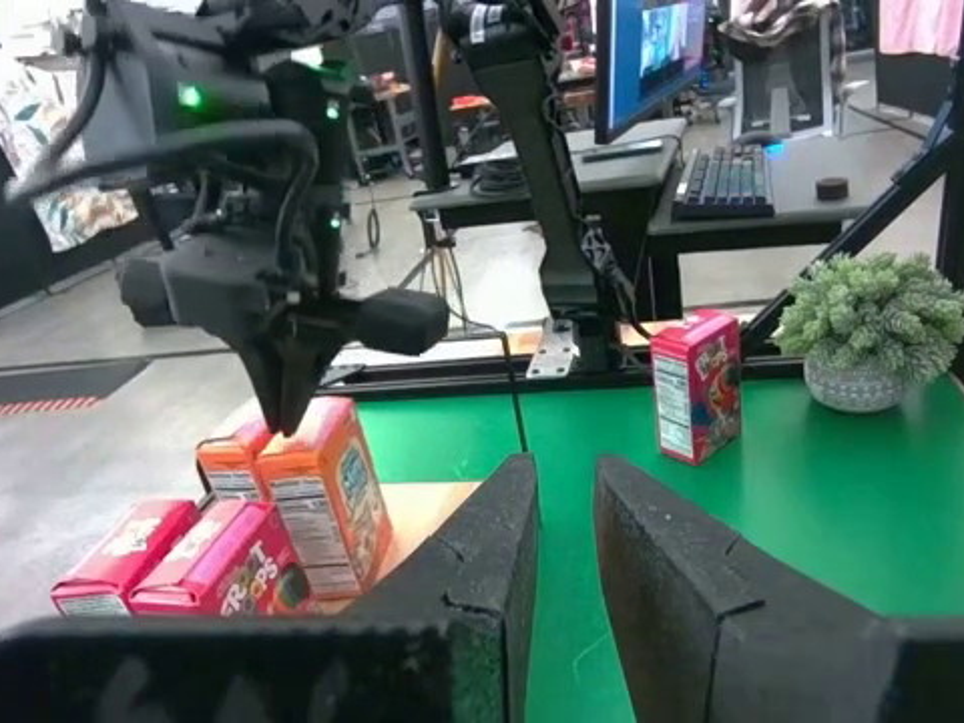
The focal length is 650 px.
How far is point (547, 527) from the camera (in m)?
0.554
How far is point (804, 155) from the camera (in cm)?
132.7
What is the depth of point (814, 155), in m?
1.314
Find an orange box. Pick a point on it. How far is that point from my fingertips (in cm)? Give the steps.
Where the fingertips would meet: at (566, 481), depth ≈ 11.0 cm
Orange box: at (233, 444), depth ≈ 42.6 cm
Ahead = object depth − fingertip depth = 42.6 − 11.0 = 31.6 cm
Right of the fingertips ≈ -18.9 cm
Down from the fingertips ≈ 3.2 cm
Distance = √(ahead² + right² + down²) = √(31.6² + (-18.9)² + 3.2²) = 37.0 cm
